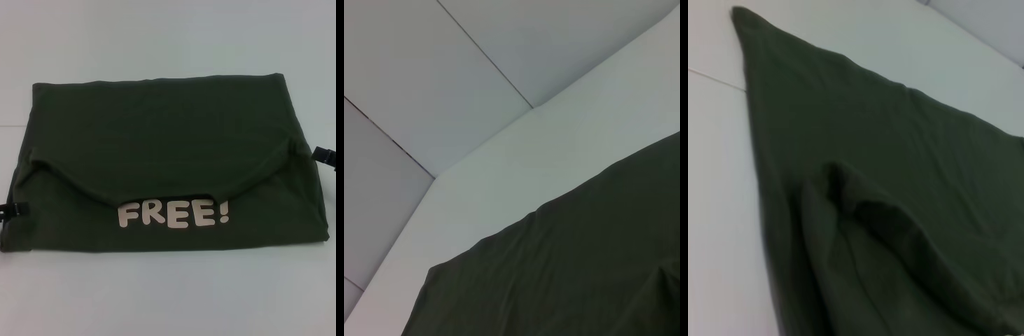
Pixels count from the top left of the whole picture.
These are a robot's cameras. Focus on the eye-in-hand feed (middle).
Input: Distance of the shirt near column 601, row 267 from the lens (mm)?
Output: I'd estimate 410 millimetres.
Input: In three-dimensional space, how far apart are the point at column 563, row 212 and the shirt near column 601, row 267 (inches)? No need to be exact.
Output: About 6 inches, straight-line.
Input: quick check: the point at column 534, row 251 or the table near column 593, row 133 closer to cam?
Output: That would be the point at column 534, row 251.
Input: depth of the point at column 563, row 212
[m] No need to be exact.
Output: The depth is 0.55 metres.
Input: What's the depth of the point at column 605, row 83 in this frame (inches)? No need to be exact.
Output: It's about 31 inches away.
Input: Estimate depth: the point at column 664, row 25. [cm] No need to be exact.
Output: The depth is 79 centimetres.
